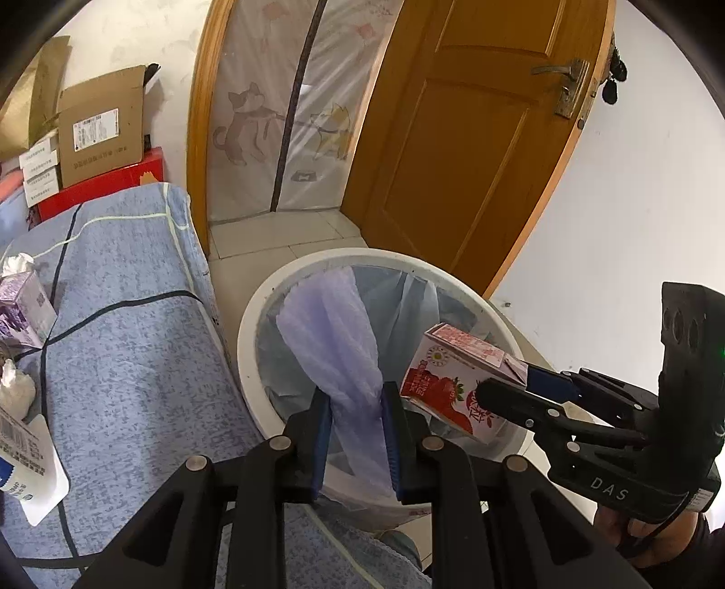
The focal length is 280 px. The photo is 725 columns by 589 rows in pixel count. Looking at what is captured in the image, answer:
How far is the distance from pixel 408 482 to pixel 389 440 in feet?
0.077

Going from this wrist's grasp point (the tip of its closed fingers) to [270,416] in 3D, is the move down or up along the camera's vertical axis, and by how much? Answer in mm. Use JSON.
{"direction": "down", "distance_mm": 21}

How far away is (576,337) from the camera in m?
0.815

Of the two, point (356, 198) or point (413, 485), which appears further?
point (356, 198)

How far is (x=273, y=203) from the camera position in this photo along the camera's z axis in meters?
1.275

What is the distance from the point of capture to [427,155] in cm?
83.0

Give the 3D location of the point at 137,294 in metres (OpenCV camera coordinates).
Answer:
(-0.174, -0.018, 0.168)

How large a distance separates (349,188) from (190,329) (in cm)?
140.6

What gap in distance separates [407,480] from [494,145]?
2.559 feet

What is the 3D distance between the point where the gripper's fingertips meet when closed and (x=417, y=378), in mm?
54

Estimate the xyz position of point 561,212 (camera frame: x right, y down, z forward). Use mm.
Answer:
(710, -365, 738)

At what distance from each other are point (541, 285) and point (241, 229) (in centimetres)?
130.4

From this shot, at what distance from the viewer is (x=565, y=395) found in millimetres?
140

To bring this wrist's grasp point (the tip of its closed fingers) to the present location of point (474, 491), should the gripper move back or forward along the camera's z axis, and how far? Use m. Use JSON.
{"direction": "back", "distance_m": 0.075}

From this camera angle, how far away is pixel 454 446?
0.075m

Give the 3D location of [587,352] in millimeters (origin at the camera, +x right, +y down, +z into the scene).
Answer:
(857, 135, 781)

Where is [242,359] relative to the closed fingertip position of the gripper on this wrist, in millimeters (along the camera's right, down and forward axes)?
(-73, -8, 33)

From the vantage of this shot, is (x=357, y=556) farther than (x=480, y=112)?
No

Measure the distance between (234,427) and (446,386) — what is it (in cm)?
12.6

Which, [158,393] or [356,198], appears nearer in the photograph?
[158,393]

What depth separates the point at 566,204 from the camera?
2.336 feet

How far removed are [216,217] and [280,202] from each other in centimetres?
33.6

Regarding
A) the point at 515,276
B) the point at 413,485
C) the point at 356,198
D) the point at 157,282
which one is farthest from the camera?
the point at 356,198

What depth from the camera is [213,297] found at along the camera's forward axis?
0.241 metres

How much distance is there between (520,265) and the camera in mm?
941

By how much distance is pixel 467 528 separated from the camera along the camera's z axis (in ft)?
0.146

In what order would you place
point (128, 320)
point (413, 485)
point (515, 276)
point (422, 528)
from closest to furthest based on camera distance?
point (413, 485), point (128, 320), point (422, 528), point (515, 276)
